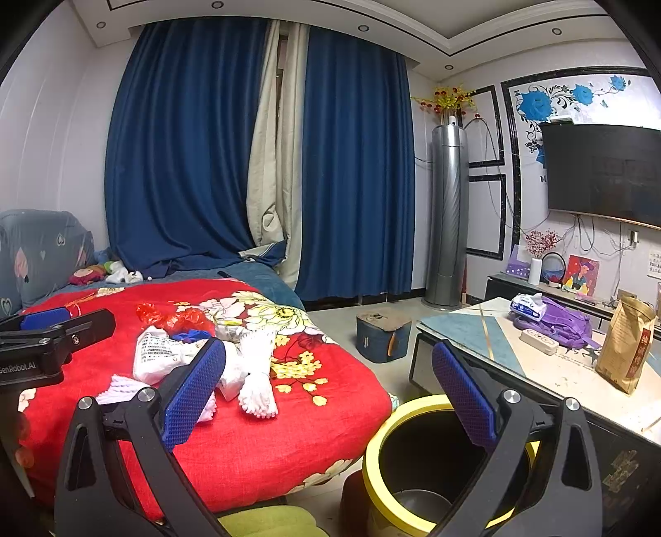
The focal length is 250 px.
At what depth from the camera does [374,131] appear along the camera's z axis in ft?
6.644

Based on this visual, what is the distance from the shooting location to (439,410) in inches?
13.81

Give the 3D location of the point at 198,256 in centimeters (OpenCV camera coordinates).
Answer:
(-90.1, -10.5, 158.9)

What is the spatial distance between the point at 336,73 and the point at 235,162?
49.22 inches

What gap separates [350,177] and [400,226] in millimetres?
644

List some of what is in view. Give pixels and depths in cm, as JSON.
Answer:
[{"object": "yellow-rimmed bin", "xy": [413, 467], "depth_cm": 36.2}]

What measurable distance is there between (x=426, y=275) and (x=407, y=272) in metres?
0.306

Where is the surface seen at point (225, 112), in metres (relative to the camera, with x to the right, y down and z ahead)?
(-0.785, -1.214, 1.537)

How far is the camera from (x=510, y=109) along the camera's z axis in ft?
5.123

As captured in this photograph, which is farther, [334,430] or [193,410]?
[334,430]

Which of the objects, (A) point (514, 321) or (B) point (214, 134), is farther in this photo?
(B) point (214, 134)

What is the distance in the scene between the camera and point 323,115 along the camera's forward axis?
1.800 meters

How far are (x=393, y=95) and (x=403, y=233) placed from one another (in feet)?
4.607

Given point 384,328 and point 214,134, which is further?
point 214,134

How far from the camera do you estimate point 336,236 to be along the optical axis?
209.0cm

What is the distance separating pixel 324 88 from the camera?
5.697 feet

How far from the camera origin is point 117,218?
4.193ft

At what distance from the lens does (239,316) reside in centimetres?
52.3
